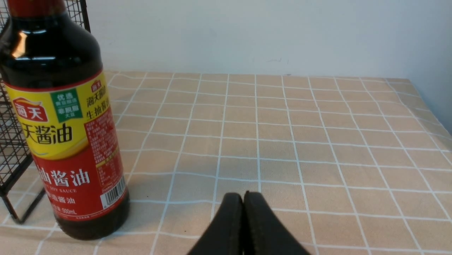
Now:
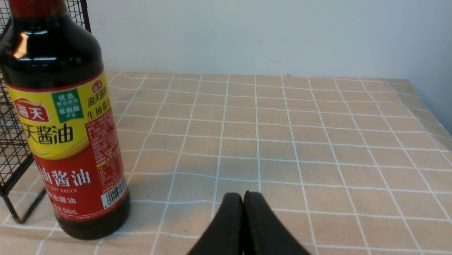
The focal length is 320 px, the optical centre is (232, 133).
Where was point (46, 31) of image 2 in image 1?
[45, 30]
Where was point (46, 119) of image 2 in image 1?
[45, 119]
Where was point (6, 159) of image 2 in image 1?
[5, 159]
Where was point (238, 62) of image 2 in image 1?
[238, 62]
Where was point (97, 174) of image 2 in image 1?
[96, 174]
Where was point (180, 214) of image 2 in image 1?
[180, 214]
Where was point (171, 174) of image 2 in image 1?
[171, 174]
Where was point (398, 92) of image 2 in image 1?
[398, 92]
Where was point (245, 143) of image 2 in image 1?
[245, 143]
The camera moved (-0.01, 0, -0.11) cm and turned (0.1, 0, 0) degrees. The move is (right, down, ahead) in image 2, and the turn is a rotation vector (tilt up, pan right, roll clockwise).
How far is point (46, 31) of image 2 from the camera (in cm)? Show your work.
In image 1: (45, 30)
Lens distortion: small
Corrected for the turn = (45, 30) rotated by (-0.1, 0, 0) degrees = (45, 31)
Parallax in x = 45 − 46 = -1 px, too small to triangulate
Estimated depth ≈ 20.9 cm
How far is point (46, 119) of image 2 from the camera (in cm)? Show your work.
In image 1: (45, 119)
Lens distortion: small
Corrected for the turn = (45, 119) rotated by (-0.1, 0, 0) degrees = (45, 120)
Parallax in x = 45 − 46 = -1 px, too small to triangulate
Estimated depth ≈ 22.5 cm
